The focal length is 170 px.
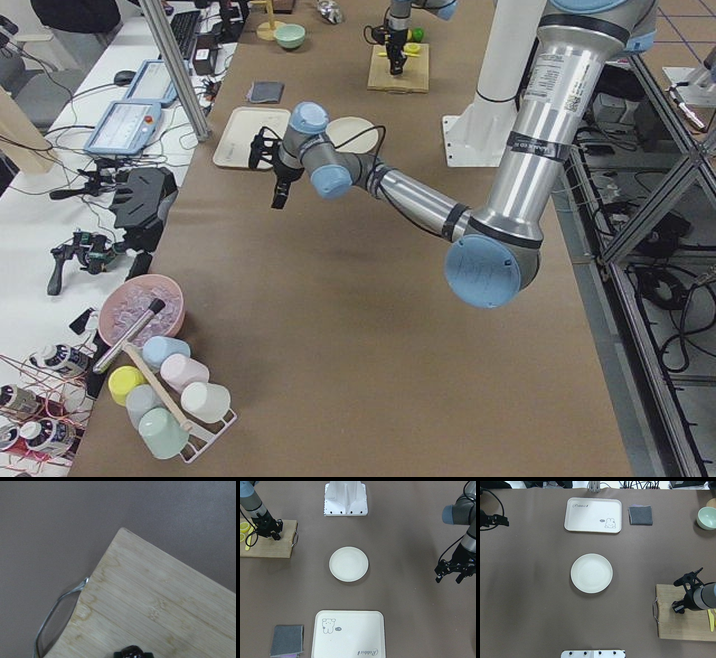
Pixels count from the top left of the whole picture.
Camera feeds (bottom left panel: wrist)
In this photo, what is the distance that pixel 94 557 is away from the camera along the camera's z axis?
0.186 metres

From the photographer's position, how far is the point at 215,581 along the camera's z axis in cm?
17.9

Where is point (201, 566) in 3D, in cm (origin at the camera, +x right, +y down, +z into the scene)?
(8.9, -0.2, 18.2)

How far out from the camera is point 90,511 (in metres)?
0.191

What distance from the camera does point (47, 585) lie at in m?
0.189

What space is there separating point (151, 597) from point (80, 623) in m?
0.075

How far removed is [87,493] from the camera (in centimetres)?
19.3

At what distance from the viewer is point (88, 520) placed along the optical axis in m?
0.191

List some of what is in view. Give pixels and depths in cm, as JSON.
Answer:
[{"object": "red cherry", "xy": [132, 652], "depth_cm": 15.8}]

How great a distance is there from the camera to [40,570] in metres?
0.191

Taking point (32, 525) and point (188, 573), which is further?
point (32, 525)

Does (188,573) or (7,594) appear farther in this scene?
(7,594)

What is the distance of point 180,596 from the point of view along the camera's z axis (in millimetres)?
165

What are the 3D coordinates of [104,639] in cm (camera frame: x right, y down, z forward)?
(-1.4, 6.9, 16.6)

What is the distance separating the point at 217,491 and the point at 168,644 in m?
0.171

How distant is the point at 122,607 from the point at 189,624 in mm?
67

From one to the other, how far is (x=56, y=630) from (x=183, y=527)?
176 mm

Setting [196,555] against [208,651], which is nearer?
[208,651]
